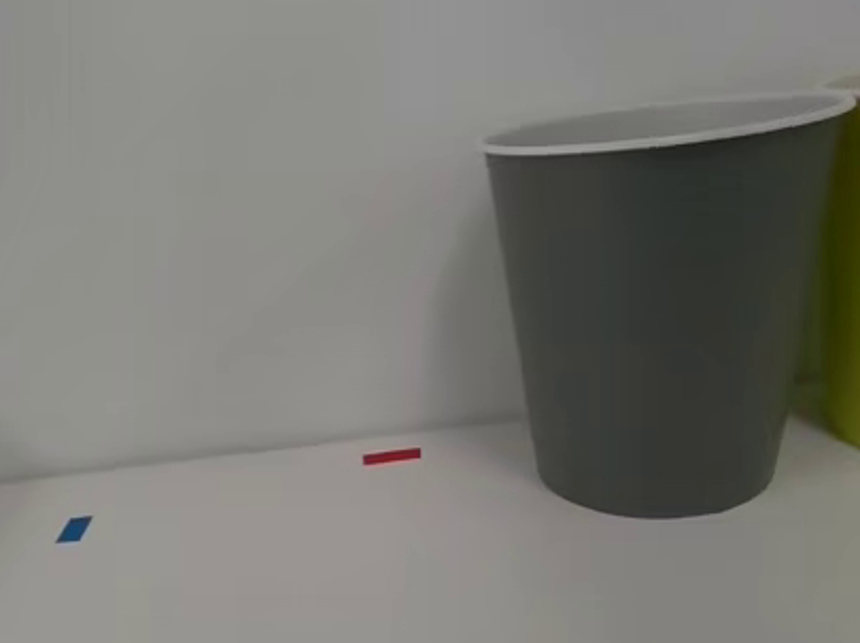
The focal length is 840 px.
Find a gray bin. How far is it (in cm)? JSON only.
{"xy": [659, 302], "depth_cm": 45.2}
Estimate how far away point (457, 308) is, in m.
0.655
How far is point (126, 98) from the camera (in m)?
0.594
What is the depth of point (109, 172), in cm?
61.6
